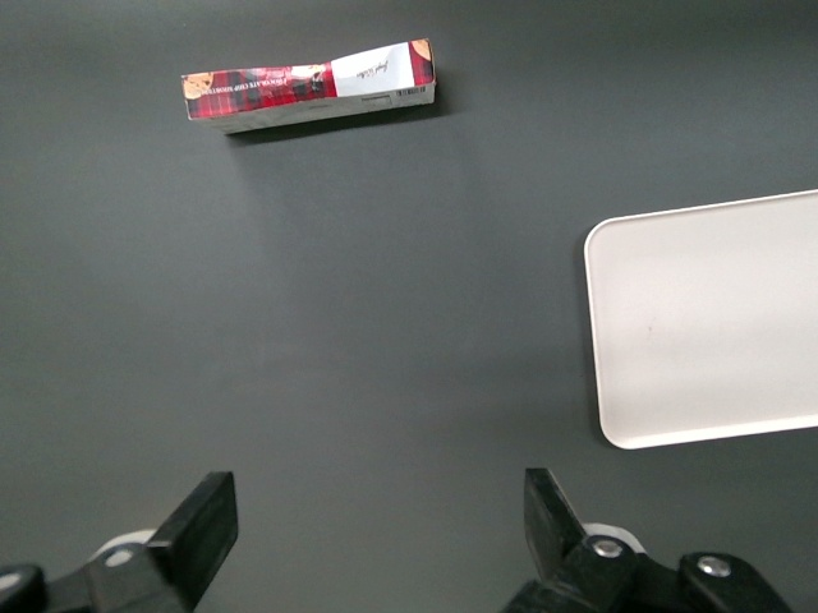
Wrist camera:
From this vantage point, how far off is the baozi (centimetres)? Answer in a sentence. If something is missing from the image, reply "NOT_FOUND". NOT_FOUND
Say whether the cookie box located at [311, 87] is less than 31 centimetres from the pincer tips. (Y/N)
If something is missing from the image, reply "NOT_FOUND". N
